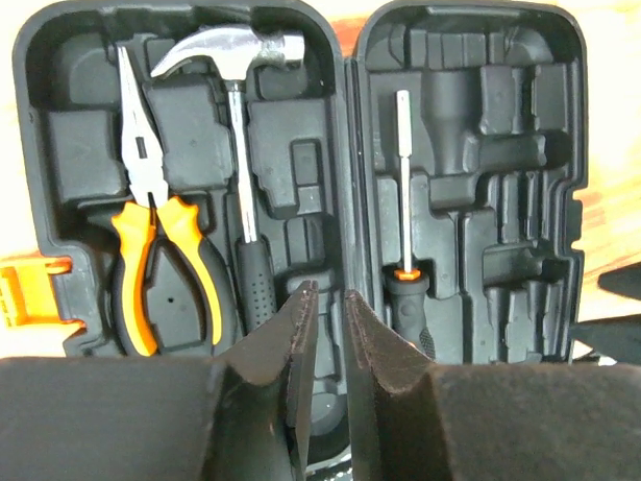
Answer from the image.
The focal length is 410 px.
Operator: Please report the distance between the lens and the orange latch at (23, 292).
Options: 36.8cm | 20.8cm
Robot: 20.8cm
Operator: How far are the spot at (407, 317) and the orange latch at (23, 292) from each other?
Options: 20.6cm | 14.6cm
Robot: 20.6cm
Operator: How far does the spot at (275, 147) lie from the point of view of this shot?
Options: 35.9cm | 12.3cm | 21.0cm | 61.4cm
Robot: 21.0cm
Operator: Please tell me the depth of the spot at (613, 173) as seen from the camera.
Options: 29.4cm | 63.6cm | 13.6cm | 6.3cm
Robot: 29.4cm
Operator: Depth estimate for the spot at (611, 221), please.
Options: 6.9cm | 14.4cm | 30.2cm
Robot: 30.2cm
